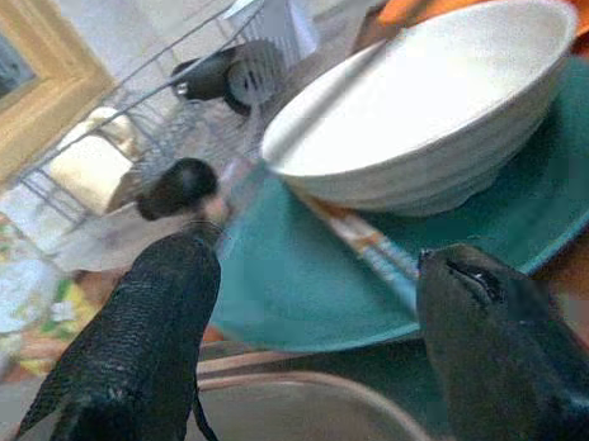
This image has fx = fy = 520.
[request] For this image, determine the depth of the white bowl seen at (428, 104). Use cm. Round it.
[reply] 33 centimeters
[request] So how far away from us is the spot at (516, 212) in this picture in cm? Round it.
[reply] 24 centimeters
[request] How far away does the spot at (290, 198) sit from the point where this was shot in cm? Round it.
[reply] 34 centimeters
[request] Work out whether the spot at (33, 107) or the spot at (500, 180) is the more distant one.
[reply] the spot at (33, 107)
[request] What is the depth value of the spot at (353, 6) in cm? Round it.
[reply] 73 centimeters
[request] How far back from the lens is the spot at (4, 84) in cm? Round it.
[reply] 66 centimeters
